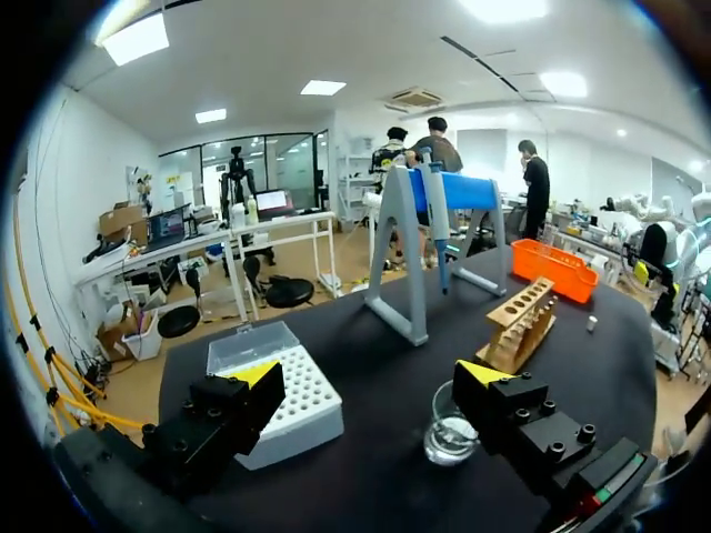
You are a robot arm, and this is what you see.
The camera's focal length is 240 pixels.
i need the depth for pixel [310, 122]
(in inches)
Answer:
191.1 inches
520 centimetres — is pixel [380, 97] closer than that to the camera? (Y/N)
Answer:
Y
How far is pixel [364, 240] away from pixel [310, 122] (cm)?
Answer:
373.1 centimetres
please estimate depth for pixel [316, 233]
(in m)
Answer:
1.815 metres
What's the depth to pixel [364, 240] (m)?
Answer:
3.758 metres
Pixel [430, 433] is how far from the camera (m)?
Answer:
0.202 metres
